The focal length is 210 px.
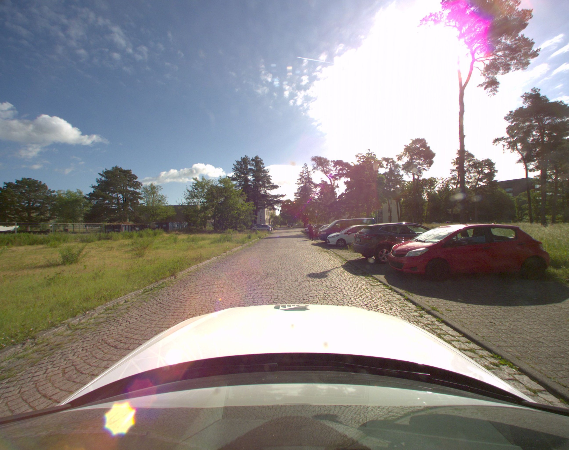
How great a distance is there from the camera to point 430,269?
18.5ft

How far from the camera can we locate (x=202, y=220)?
3910 cm

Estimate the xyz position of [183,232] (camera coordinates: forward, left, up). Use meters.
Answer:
(31.72, 15.70, -1.30)

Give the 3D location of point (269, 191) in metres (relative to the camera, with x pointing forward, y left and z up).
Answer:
(63.48, 5.63, 9.62)

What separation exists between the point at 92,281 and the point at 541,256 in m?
11.8

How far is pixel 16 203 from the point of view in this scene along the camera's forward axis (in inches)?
2306

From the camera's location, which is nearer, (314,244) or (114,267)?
(114,267)

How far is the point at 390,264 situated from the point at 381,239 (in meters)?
1.76

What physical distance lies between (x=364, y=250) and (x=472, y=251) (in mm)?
3416

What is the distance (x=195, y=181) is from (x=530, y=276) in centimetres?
4256

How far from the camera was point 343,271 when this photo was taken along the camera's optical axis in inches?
273

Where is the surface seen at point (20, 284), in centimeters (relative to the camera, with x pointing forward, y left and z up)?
(537, 676, -152)

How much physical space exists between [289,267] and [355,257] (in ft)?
12.7

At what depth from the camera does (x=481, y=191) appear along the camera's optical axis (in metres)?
54.2

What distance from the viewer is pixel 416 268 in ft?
19.0

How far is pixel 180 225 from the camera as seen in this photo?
3592 centimetres

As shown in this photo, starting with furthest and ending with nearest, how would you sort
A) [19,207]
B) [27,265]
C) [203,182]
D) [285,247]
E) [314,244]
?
[19,207]
[203,182]
[314,244]
[285,247]
[27,265]

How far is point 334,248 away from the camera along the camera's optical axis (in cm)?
1384

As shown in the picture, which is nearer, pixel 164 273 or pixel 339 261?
pixel 164 273

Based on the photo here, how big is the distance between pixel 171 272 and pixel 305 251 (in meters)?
7.15

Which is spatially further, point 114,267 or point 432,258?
point 114,267

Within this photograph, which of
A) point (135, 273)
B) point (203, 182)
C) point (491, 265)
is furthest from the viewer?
point (203, 182)

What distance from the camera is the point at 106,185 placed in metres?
58.7
